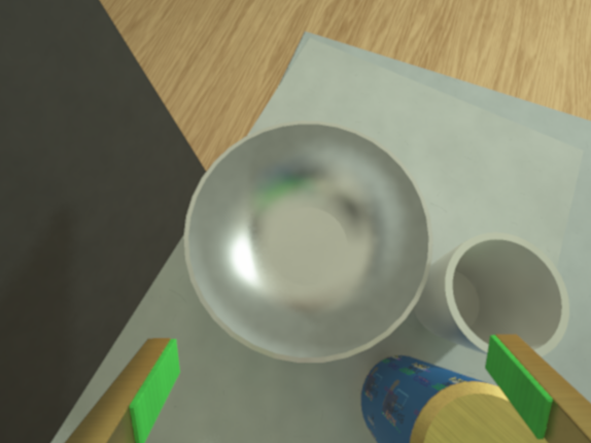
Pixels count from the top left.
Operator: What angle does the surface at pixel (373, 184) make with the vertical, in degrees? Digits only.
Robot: 33
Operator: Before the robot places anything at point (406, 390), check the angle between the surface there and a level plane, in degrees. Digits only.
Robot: 90
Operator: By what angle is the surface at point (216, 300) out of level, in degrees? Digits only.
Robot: 74
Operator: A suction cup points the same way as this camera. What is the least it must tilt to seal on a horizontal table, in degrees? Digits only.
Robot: 16
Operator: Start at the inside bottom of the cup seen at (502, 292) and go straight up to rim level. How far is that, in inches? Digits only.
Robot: 3
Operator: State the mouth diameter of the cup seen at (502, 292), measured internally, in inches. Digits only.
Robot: 3
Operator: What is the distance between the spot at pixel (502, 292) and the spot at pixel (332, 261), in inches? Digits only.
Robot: 5
